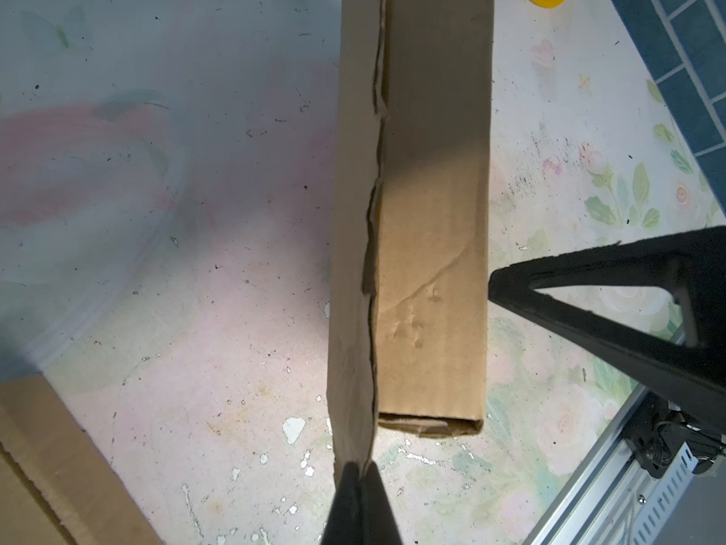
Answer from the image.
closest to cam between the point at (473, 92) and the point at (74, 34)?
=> point at (473, 92)
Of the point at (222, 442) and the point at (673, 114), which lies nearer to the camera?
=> point at (222, 442)
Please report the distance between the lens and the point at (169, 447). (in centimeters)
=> 22.6
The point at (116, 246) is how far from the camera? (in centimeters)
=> 23.6
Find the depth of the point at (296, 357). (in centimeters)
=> 26.3
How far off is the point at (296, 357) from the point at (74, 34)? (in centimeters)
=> 29.8
